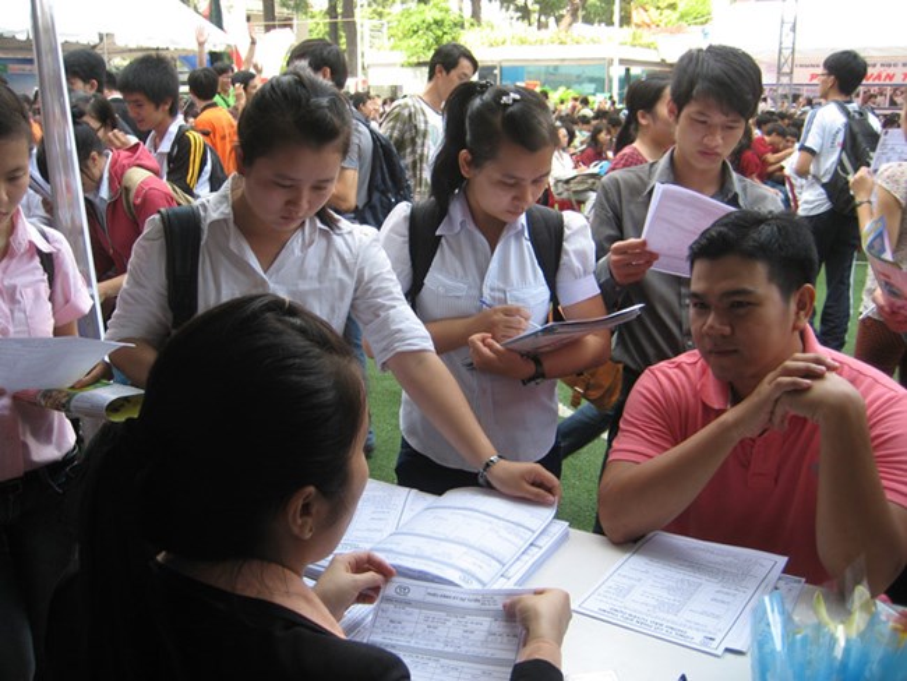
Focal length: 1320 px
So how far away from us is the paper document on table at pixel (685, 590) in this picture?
1.89 m

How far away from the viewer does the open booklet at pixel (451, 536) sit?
1.92 m

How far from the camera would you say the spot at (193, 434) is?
1.49 m

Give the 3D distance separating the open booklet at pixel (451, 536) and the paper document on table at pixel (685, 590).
0.34 m

